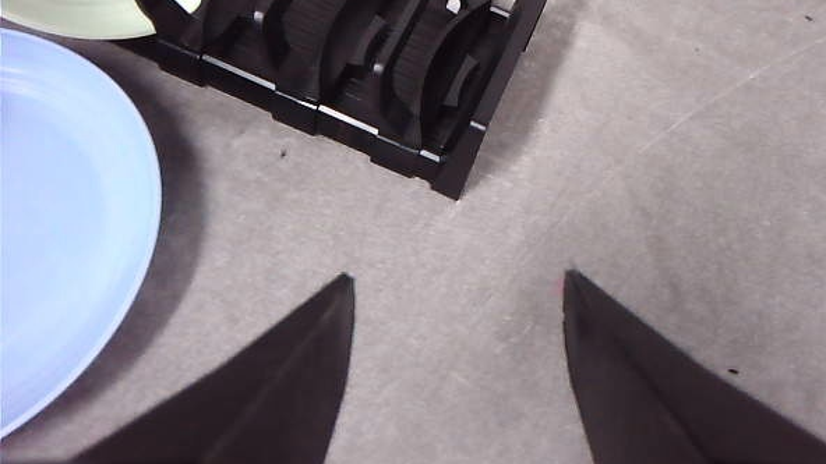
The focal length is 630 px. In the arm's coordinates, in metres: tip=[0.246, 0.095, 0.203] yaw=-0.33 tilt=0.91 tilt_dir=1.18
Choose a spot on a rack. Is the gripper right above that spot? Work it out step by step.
Rack: at (356, 49)
Where the gripper would land: (419, 421)
Gap right in the picture: about -0.044 m
Gap up in the picture: about 0.183 m
Picture right, in the arm's axes = (cos(yaw), sin(yaw)) = (cos(-0.33), sin(-0.33)) = (0.946, -0.324)
Picture up, in the arm's axes = (-sin(yaw), cos(yaw)) = (0.324, 0.946)
Move = gap right * picture right + gap up * picture up = -0.044 * (0.946, -0.324) + 0.183 * (0.324, 0.946) = (0.018, 0.187) m
Goal = tip + move = (0.246, 0.095) + (0.018, 0.187) = (0.264, 0.282) m
Length of the move = sqrt(0.018^2 + 0.187^2) = 0.188 m
Lined up (within 0.02 m)? 0.188 >= 0.02, so no
